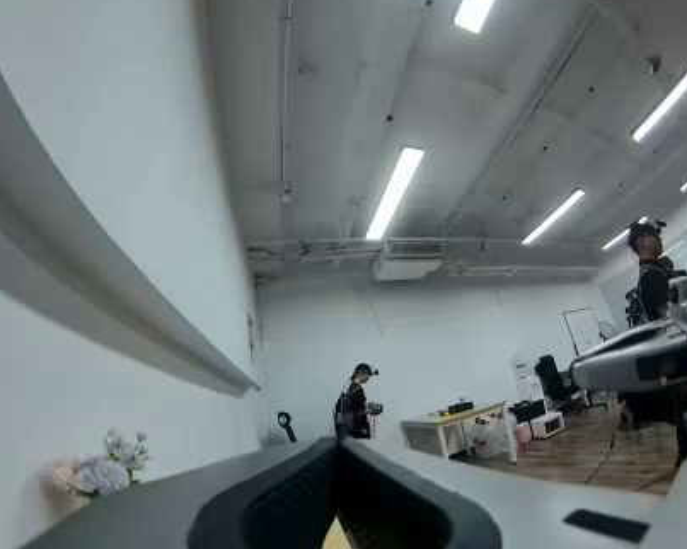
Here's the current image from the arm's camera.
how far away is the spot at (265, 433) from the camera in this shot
It's 8.4ft away.

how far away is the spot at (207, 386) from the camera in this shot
It's 4.5ft away.

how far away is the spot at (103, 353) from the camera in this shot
It's 1.7ft away.

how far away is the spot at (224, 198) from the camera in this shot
It's 6.1ft away.

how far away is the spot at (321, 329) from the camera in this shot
It's 11.6ft away.

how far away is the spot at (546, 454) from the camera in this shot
It's 6.7ft away.

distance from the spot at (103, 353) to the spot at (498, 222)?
approx 15.7ft

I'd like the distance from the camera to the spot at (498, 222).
Looks like 12.8ft.

